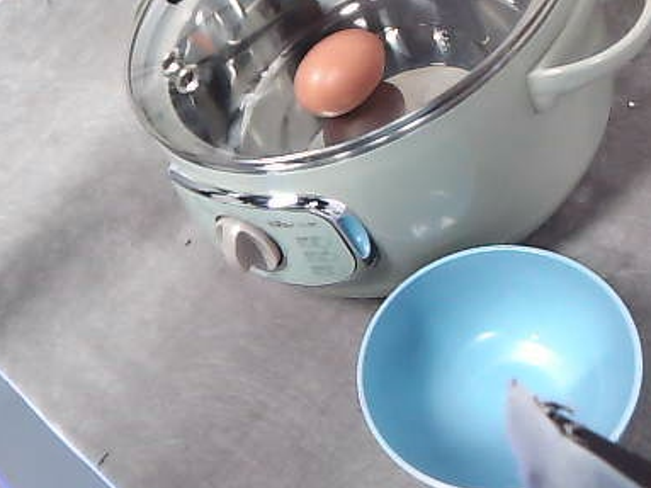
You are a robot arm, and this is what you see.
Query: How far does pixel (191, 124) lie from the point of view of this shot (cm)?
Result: 41.4 cm
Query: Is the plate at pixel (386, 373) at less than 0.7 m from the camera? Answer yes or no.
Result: yes
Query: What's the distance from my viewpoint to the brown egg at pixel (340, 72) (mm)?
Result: 442 mm
